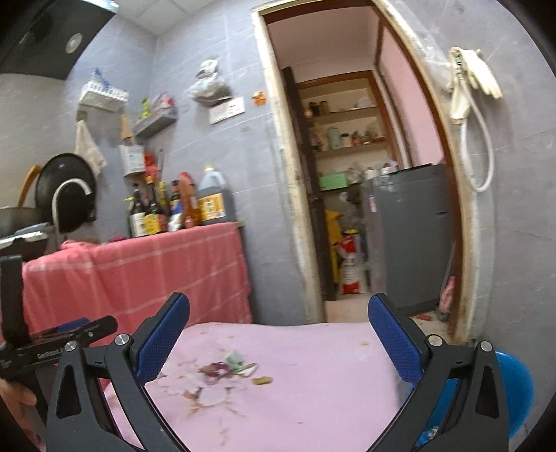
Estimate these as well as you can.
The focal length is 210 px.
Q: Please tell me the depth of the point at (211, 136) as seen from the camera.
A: 0.85 meters
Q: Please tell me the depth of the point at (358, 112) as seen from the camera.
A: 1.75 meters
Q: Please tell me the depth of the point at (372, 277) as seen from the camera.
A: 1.43 meters
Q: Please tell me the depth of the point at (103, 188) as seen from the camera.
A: 0.71 meters
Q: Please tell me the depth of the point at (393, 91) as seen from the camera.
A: 1.36 meters
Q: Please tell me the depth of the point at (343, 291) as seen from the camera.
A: 1.63 meters
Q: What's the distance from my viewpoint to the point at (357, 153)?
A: 1.87 meters
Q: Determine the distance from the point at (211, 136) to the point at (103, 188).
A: 0.56 meters
